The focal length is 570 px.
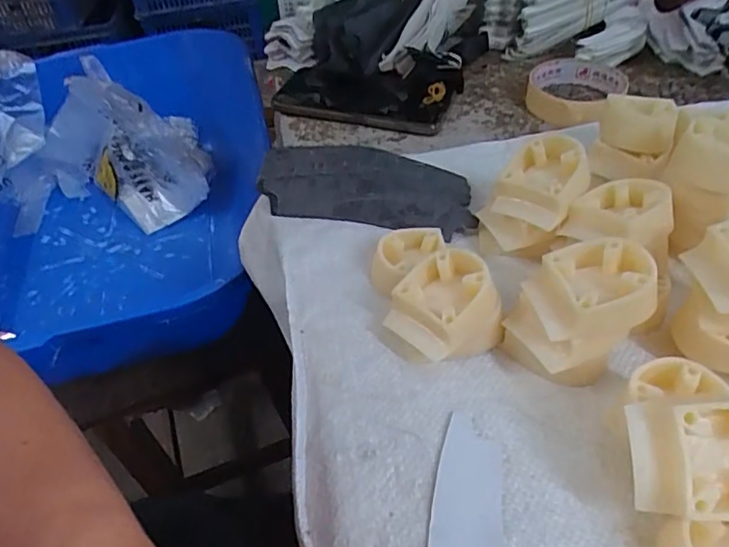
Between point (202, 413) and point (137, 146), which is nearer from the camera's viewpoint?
point (137, 146)

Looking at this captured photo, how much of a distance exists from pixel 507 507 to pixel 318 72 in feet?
1.60

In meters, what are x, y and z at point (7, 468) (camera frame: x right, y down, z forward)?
(-0.142, 0.077, 0.226)

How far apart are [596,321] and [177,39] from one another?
78.5cm

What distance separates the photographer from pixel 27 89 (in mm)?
858

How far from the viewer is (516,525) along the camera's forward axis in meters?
0.26

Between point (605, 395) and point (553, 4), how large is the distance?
1.579ft

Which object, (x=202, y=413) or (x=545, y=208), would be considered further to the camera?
(x=202, y=413)

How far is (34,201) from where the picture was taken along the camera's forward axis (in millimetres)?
880

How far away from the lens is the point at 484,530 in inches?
10.22

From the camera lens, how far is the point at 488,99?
549 mm

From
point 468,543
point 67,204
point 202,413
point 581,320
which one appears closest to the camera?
point 468,543

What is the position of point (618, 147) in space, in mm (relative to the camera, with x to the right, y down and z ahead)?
(179, -89, 400)

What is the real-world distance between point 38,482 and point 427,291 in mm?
208

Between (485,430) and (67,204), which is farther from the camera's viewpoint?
(67,204)

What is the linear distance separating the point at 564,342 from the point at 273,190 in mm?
238

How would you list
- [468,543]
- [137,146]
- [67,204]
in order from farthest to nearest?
[67,204] → [137,146] → [468,543]

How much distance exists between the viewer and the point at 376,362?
0.33 m

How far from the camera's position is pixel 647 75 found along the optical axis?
575 mm

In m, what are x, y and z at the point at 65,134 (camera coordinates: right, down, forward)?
(-0.449, -0.208, 0.852)

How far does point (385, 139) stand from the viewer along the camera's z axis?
50.1 centimetres

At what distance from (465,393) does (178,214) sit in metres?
0.61

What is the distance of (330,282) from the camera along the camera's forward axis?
377 millimetres
